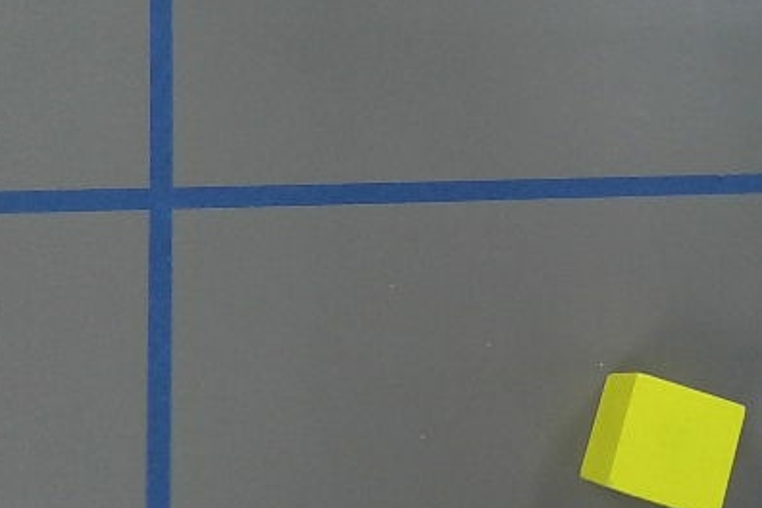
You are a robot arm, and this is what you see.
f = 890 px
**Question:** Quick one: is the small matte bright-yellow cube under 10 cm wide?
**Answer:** Yes.

